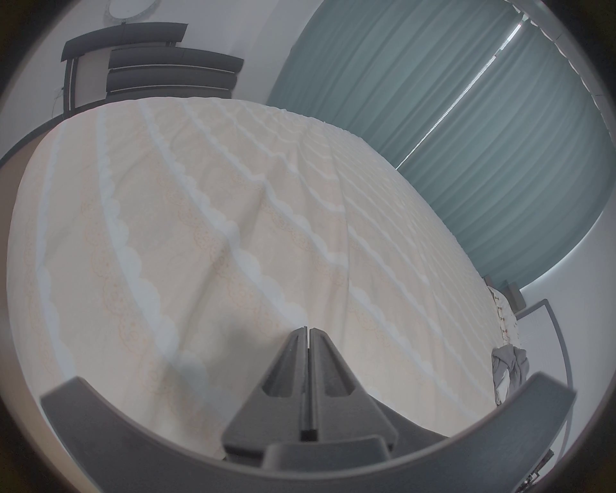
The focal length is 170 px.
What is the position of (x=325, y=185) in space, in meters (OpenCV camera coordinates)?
(0.030, -0.104, 0.269)

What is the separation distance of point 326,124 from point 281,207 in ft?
2.318

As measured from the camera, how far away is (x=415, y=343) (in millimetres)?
169

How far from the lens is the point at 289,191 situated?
0.210 meters

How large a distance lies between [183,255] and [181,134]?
0.200m

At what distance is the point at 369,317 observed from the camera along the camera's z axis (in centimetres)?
15.8

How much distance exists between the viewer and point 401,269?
0.794ft

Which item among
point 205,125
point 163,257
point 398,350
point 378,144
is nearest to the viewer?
point 163,257

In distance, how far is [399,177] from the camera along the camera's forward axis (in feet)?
2.712

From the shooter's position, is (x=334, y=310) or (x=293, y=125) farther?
(x=293, y=125)

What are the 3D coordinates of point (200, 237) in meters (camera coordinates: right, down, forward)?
(-0.085, -0.008, 0.119)

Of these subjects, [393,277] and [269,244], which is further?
[393,277]

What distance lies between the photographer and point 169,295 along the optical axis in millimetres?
86

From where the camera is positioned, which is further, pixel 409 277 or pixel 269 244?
pixel 409 277

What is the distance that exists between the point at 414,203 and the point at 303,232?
65.4cm

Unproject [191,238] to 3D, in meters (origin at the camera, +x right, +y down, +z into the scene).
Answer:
(-0.091, -0.007, 0.114)

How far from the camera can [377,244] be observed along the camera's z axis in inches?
9.61

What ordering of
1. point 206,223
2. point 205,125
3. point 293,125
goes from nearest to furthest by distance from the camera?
1. point 206,223
2. point 205,125
3. point 293,125

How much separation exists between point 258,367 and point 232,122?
1.212 ft

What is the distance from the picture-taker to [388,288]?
7.86 inches

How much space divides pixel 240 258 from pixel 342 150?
1.658 ft

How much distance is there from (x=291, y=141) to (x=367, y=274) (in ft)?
1.007

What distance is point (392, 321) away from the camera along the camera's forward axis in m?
0.170
